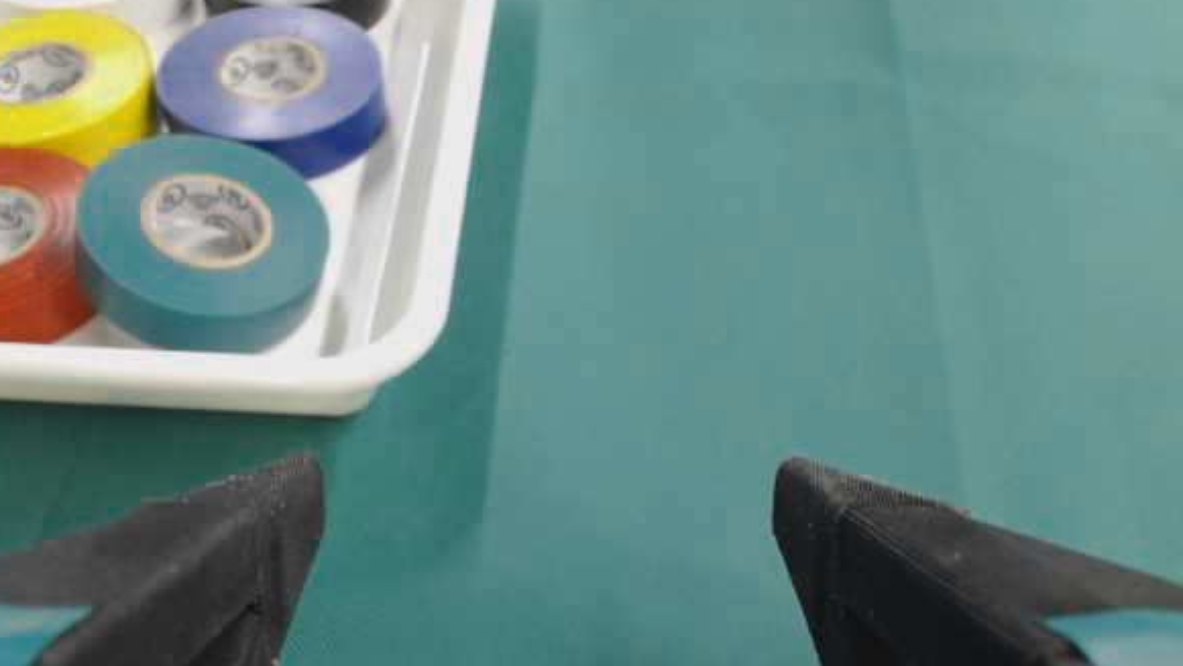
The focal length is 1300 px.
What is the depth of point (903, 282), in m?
0.399
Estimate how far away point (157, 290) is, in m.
0.352
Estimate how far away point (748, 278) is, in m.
0.400
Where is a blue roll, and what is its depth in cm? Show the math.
Pixel: (279, 80)
Endpoints: (178, 45), (386, 118)
Apparent span = sqrt((386 - 178)^2 + (118 - 45)^2) = 220 px
True span: about 7.4 cm
Depth = focal length * true span / apparent span = 1300 * 7.4 / 220 = 43.7 cm
